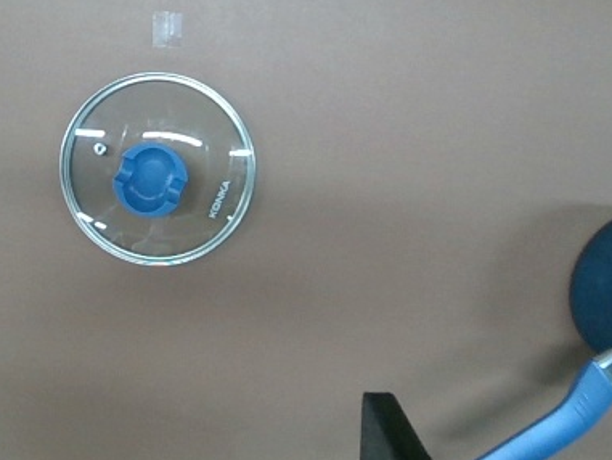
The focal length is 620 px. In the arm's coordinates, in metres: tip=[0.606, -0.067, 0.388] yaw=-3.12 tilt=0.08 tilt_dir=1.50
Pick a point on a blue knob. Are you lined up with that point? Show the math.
Blue knob: pixel (148, 184)
Going straight down, the gripper lands at: (212, 161)
Offset right in the picture ~ -0.051 m
Offset up in the picture ~ -0.009 m
Picture right, in the arm's axes = (cos(yaw), sin(yaw)) = (cos(-3.12), sin(-3.12)) = (-1.000, -0.022)
Picture up, in the arm's axes = (-sin(yaw), cos(yaw)) = (0.022, -1.000)
Move = offset right * picture right + offset up * picture up = -0.051 * (-1.000, -0.022) + (-0.009) * (0.022, -1.000) = (0.051, 0.010) m
New position = tip + move = (0.606, -0.067) + (0.051, 0.010) = (0.657, -0.057) m
Length of the move = sqrt(0.051**2 + 0.010**2) = 0.052 m
Lined up (within 0.02 m)? 0.052 >= 0.02, so no
